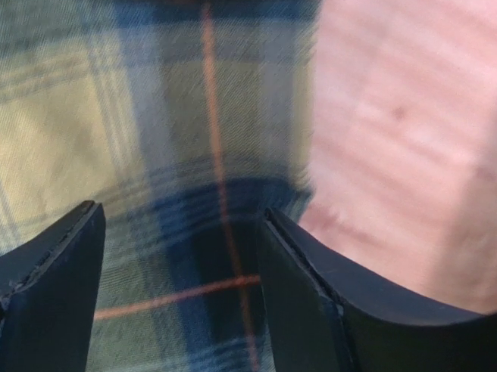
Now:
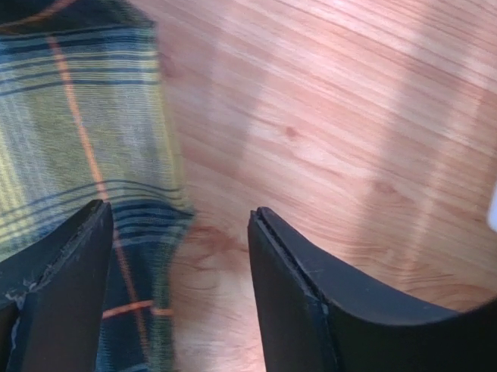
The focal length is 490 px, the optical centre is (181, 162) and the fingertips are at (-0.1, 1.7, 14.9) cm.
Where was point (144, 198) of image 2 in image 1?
[261, 175]
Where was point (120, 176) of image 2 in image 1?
[241, 152]
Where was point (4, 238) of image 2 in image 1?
[121, 210]
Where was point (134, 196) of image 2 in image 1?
[250, 173]
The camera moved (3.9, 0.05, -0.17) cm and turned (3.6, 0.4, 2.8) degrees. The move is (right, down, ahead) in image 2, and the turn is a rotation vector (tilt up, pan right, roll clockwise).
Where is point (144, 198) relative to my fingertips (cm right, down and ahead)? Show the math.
In image 1: (261, 175)
Lens distortion: small
Without the rotation = (261, 175) rotated by (-3.6, -0.4, -2.8) degrees = (259, 202)
Disparity in x = 259 - 144 = 115 px
Pixels from centre = 259 - 181 = 78 px
Depth = (focal length * move right - pixels from centre * move ahead) / disparity = (490 * 3.9 - 78 * (-0.17)) / 115 = (1911 - (-13.26)) / 115 = 1924.26 / 115 = 16.7 cm
Right of the camera = (x - centre x) * depth / focal length = (144 - 181) * 16.7 / 490 = -1.3 cm
Down from the camera = (y - centre y) * depth / focal length = (198 - 162) * 16.7 / 490 = 1.2 cm
From the fingertips = (right, down, depth) - fingertips = (-1.3, 1.2, 16.7) - (-0.1, 1.7, 14.9) = (-1.2, -0.5, 1.8) cm
Between the fingers? maybe
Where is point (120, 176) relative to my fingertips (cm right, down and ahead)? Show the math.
In image 1: (241, 152)
Lens distortion: small
Without the rotation = (241, 152) rotated by (-3.6, -0.4, -2.8) degrees = (238, 180)
Disparity in x = 238 - 120 = 118 px
Pixels from centre = 238 - 181 = 57 px
Depth = (focal length * move right - pixels from centre * move ahead) / disparity = (490 * 3.9 - 57 * (-0.17)) / 118 = (1911 - (-9.69)) / 118 = 1920.69 / 118 = 16.3 cm
Right of the camera = (x - centre x) * depth / focal length = (120 - 181) * 16.3 / 490 = -2.0 cm
Down from the camera = (y - centre y) * depth / focal length = (176 - 162) * 16.3 / 490 = 0.5 cm
From the fingertips = (right, down, depth) - fingertips = (-2.0, 0.5, 16.3) - (-0.1, 1.7, 14.9) = (-1.9, -1.2, 1.4) cm
Between the fingers? no
